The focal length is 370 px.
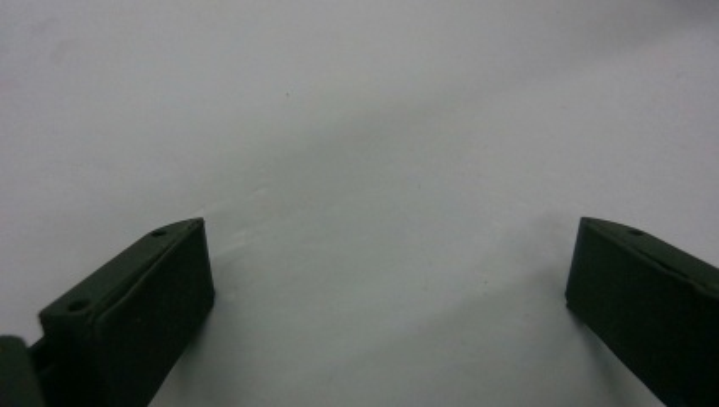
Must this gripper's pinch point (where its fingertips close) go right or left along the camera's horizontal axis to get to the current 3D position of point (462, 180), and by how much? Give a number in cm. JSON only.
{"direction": "right", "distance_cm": 2.2}

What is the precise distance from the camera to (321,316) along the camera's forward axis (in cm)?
9.8

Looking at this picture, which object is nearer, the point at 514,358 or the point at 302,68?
the point at 514,358

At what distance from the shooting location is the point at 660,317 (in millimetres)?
63

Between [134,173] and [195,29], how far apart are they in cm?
6.6

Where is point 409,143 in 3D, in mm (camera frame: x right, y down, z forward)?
(16, -20, 120)

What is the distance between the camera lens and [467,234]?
110 millimetres

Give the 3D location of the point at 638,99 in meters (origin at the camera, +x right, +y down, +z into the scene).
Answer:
(0.100, -0.038, 0.131)

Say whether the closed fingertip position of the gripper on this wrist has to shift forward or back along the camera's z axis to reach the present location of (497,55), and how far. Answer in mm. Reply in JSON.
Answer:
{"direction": "forward", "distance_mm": 26}

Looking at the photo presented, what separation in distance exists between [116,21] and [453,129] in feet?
0.449

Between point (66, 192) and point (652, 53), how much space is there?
211 mm

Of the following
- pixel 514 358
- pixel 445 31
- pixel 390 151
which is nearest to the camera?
pixel 514 358

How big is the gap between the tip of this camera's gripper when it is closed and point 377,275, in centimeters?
1.7

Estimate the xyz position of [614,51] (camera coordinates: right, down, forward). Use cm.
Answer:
(9.9, -5.9, 14.2)

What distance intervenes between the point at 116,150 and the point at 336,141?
70 mm

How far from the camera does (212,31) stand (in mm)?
142

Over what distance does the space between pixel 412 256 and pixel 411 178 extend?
0.025 metres

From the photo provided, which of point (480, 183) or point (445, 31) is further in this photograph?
point (445, 31)

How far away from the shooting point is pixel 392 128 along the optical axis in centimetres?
12.3

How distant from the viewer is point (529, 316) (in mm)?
101

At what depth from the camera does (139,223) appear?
0.358ft

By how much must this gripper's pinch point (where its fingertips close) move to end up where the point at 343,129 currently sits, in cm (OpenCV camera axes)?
(-1.5, -3.2, 0.9)

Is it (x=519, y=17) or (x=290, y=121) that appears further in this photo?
(x=519, y=17)

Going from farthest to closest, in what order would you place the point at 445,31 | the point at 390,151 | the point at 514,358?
the point at 445,31 → the point at 390,151 → the point at 514,358

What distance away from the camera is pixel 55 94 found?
0.413 feet

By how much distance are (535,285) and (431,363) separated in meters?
0.037

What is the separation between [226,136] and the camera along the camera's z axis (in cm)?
12.0
